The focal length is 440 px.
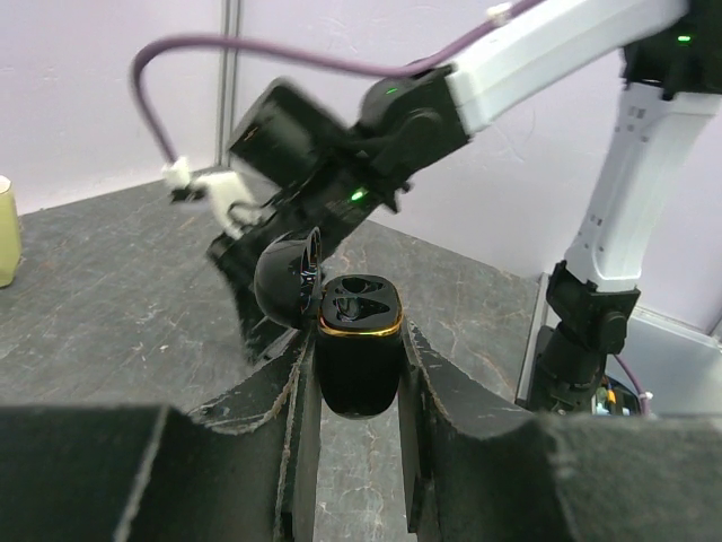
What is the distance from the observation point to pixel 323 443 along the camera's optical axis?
398 mm

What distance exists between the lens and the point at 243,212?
373 mm

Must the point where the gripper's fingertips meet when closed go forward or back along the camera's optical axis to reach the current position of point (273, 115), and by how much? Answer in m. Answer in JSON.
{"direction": "forward", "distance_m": 0.150}

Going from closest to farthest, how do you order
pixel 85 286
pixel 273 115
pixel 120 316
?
pixel 273 115
pixel 120 316
pixel 85 286

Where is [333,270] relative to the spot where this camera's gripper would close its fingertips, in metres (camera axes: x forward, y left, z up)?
(0.519, 0.049, 0.022)

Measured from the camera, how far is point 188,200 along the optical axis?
1.187ft

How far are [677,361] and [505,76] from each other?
0.562 metres

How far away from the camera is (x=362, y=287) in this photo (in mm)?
134

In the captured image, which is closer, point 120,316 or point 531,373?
point 120,316

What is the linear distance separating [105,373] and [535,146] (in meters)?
0.694

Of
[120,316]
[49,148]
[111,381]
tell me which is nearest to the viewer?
[111,381]

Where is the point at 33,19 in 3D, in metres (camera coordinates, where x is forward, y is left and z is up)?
(0.578, 0.440, 0.333)

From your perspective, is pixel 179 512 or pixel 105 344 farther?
pixel 105 344

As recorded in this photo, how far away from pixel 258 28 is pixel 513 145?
541 mm

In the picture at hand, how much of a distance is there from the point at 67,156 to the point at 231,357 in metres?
0.476

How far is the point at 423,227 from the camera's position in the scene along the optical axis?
2.849ft

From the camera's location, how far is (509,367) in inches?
21.73

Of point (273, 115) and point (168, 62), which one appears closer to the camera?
point (273, 115)

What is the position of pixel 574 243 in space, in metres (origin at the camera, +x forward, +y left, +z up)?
(0.473, -0.223, 0.032)

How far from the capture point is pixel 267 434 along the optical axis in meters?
0.059

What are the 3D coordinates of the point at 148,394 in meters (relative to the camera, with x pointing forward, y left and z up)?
(0.403, 0.201, -0.112)

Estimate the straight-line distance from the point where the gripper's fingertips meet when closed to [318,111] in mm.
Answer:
208

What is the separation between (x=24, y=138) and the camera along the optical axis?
2.032ft

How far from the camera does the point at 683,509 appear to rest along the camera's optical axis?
1.15 inches

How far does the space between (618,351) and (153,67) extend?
0.833 m

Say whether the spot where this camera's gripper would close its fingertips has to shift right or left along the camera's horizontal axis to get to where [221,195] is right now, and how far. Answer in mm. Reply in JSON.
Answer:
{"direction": "left", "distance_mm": 119}

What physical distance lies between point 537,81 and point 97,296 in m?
0.501
